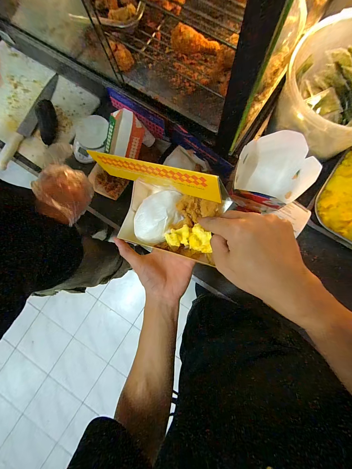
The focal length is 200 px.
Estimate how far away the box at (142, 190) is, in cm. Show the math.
Edges: (94, 160), (231, 201)
Actual span: about 20.4 cm
Span in the image = sqrt((231 - 94)^2 + (201 - 160)^2) = 143 px
Depth = focal length * actual span / span in the image = 200 * 20.4 / 143 = 28.5 cm
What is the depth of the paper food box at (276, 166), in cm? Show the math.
Edges: (231, 196), (308, 149)
Actual span: about 18.6 cm
Span in the image = sqrt((308 - 231)^2 + (196 - 149)^2) = 90 px
Depth = focal length * actual span / span in the image = 200 * 18.6 / 90 = 41.3 cm
